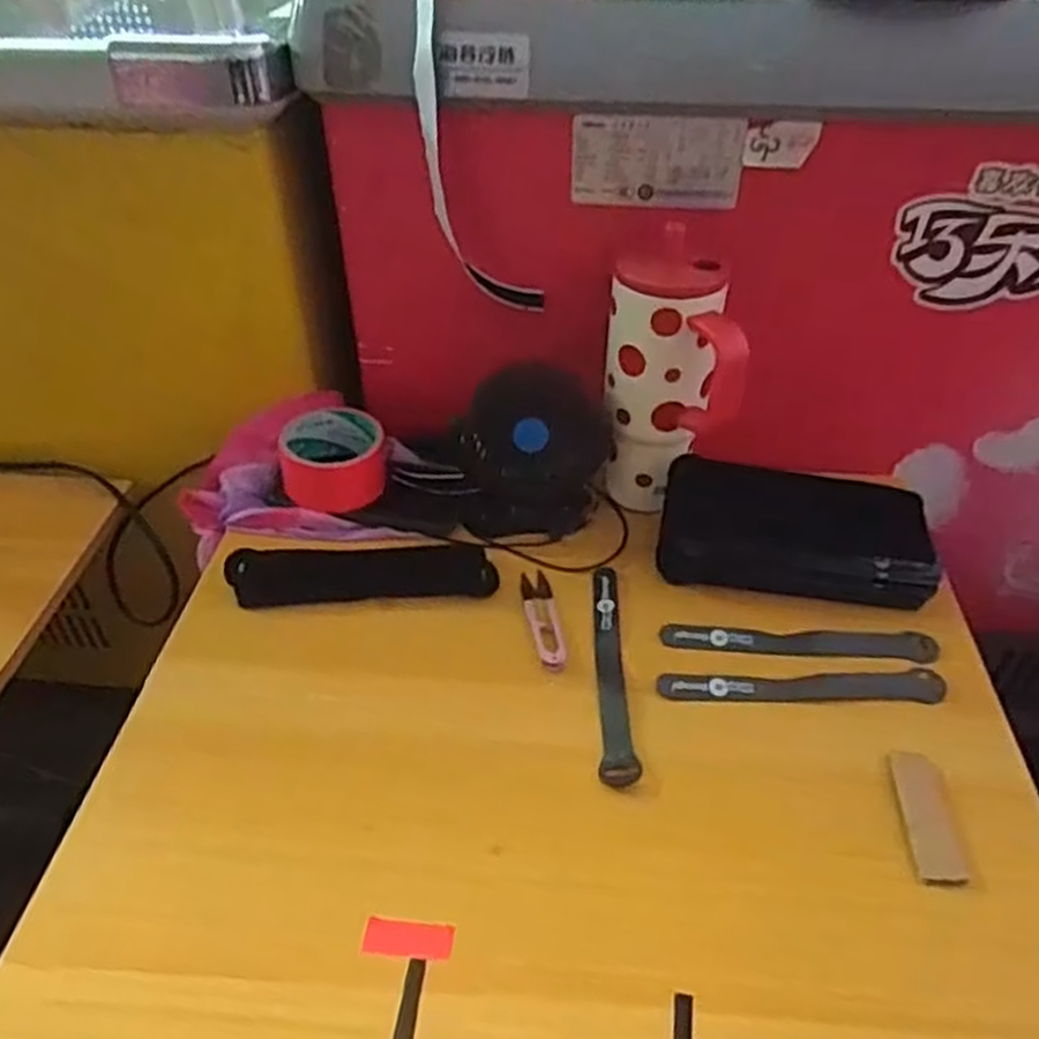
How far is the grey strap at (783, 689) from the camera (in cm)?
58.9
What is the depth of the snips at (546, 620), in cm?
64.1
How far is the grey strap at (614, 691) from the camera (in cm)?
60.6
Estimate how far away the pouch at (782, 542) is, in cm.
65.9
